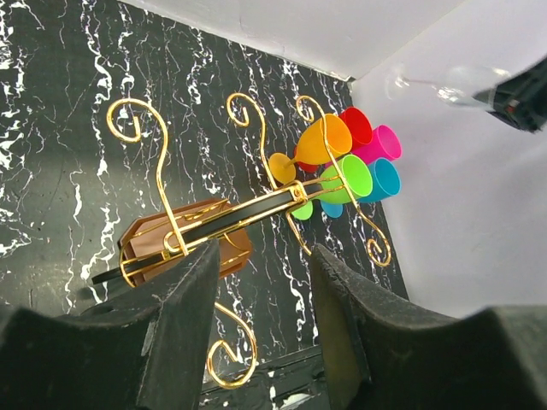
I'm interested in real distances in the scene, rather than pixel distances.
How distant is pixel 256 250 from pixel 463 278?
520mm

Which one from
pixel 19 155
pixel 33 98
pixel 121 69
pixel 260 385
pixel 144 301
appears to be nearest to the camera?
pixel 144 301

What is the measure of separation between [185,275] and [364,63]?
1.070 meters

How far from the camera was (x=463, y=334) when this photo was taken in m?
0.038

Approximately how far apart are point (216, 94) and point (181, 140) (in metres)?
0.154

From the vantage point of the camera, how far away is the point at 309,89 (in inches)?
35.91

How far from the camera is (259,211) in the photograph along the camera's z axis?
0.302 meters

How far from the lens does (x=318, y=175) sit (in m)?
0.817

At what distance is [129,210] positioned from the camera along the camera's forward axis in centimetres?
51.8

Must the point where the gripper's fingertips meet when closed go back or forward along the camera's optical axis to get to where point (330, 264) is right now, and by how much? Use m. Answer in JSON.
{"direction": "back", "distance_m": 0.036}

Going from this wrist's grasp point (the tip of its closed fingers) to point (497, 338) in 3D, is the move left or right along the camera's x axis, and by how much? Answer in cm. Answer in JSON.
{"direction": "right", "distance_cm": 2.4}

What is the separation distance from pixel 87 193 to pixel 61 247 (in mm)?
86

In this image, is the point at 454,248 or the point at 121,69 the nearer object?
the point at 121,69

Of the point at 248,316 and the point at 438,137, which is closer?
the point at 248,316

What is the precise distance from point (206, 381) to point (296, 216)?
1.190 feet

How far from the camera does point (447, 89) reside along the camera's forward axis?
0.545 metres

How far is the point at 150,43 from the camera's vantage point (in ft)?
2.124

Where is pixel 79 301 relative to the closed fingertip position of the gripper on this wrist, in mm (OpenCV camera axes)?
(-249, 106, 291)

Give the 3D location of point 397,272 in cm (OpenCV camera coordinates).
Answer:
(34.1, 17.1, 87.8)

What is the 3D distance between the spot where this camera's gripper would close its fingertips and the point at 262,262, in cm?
49.4

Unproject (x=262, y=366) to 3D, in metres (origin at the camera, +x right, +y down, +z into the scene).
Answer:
(-0.008, 0.272, 0.567)

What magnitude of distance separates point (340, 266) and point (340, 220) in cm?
71.7

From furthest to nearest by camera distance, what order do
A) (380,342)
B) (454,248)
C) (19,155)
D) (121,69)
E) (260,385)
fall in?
(454,248) > (121,69) > (260,385) > (19,155) > (380,342)

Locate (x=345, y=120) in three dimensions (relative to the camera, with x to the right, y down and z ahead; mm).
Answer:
(163, -182, 696)

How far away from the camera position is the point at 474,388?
3.6 cm

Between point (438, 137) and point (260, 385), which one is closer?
point (260, 385)

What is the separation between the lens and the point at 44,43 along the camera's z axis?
1.714 feet
